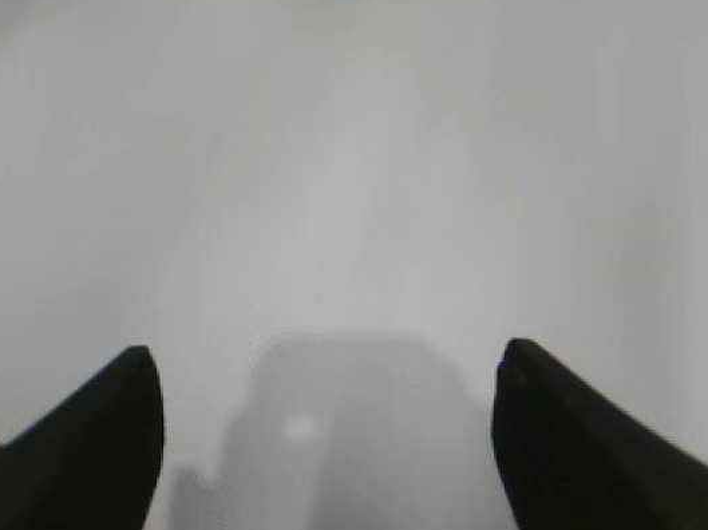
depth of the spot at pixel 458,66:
14 in.
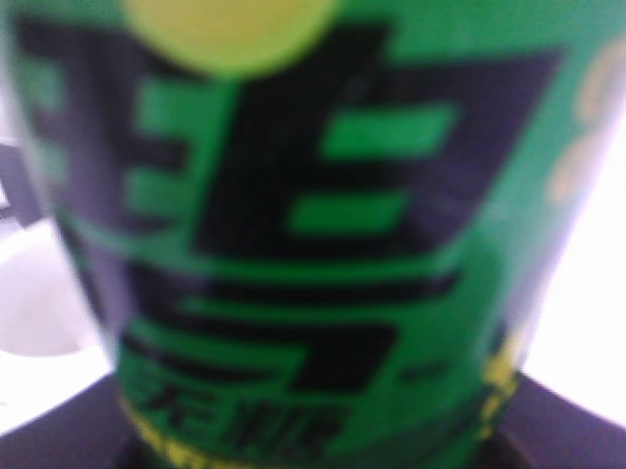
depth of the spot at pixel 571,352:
10 in.
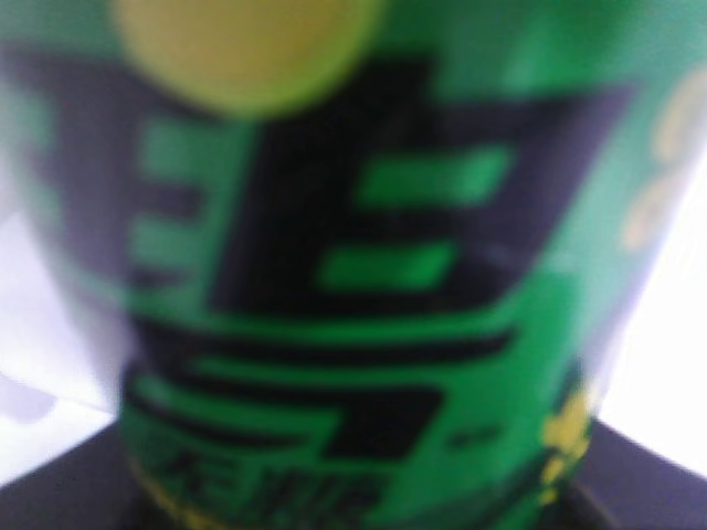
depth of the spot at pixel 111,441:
3 in.
